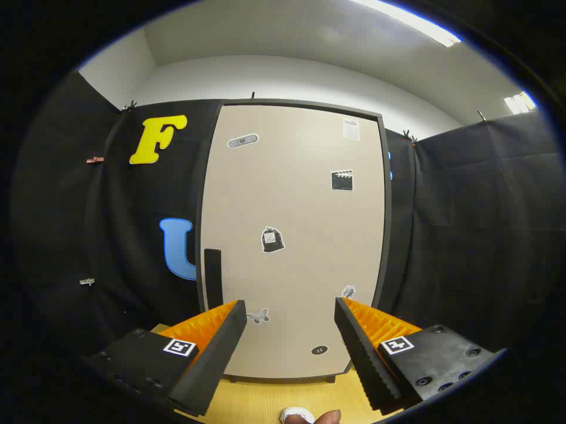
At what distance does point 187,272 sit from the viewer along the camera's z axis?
722mm

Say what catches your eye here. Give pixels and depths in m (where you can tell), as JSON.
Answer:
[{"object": "tabletop", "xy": [263, 400]}, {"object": "closed cabinet door", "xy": [292, 235], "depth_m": 0.288}]

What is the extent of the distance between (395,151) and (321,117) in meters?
0.85

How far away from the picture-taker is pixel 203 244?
0.27 metres

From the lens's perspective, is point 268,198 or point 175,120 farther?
point 175,120

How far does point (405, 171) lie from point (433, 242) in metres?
0.48

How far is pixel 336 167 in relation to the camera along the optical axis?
30.5 cm

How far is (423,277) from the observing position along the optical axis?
0.74 m

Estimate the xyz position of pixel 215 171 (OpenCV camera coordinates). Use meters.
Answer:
(-0.108, -0.075, 0.284)

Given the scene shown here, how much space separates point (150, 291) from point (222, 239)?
2.684ft

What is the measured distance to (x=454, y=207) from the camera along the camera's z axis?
64.5cm

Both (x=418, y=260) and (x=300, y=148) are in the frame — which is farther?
(x=418, y=260)

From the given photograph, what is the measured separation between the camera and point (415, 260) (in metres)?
0.81

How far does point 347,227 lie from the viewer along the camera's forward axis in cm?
29.8

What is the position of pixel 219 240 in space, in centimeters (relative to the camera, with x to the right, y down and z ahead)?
(-9.8, 5.0, 27.6)

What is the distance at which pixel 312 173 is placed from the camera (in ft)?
0.98

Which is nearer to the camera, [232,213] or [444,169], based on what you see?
[232,213]

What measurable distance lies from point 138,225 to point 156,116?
2.225ft
